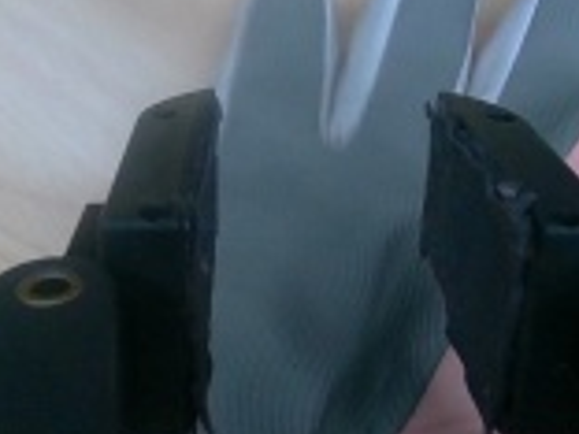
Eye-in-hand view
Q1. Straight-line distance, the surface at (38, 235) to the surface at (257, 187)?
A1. about 2.1 inches

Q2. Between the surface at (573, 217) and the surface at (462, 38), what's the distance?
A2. about 4.2 inches

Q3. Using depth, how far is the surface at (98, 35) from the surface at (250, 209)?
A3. about 2.9 inches

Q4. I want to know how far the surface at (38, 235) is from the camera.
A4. about 6.8 inches

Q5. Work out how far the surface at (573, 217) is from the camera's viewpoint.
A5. about 3.0 inches

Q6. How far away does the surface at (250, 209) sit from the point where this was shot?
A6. about 5.9 inches

